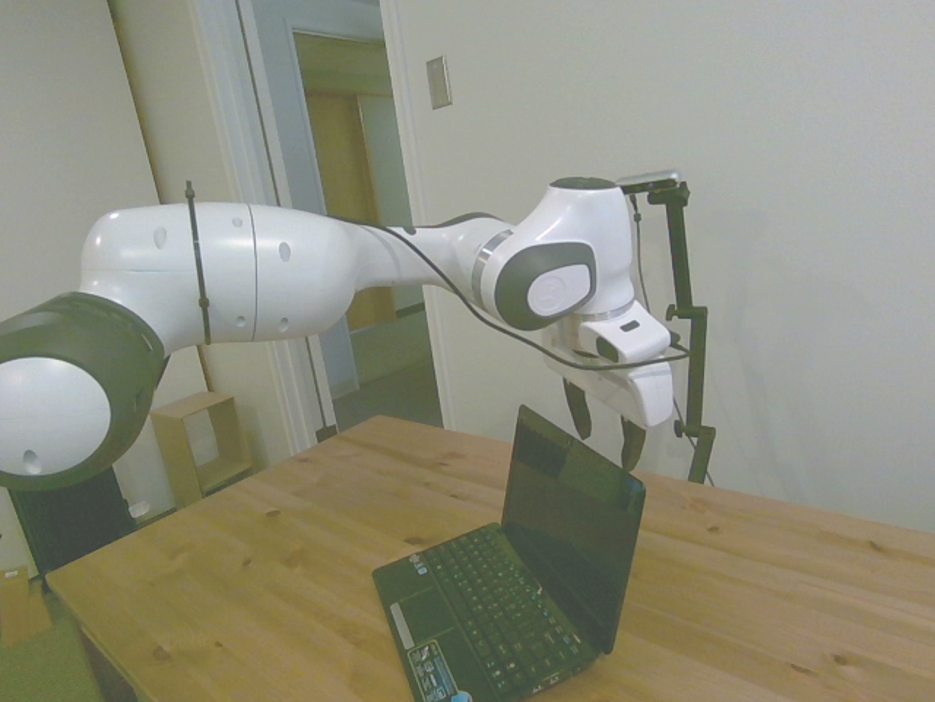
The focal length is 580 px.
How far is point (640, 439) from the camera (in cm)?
68.2
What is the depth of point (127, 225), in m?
0.387
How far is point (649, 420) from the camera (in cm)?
60.8
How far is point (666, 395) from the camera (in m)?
0.607
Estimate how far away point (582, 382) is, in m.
0.702
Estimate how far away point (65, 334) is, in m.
0.332
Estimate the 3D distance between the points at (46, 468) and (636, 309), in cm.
52.9
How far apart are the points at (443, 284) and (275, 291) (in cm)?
24.7
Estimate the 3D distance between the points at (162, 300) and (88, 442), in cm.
10.5
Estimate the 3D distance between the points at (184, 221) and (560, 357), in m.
0.464
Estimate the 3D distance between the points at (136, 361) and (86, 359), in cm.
2.8
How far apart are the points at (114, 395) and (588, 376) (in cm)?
49.2
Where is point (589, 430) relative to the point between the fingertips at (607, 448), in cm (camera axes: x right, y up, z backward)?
-1.6, 1.8, -3.2
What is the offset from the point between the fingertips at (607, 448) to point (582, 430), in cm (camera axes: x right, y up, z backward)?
-2.7, 1.9, -2.5
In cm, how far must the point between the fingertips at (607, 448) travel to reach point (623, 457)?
4.9
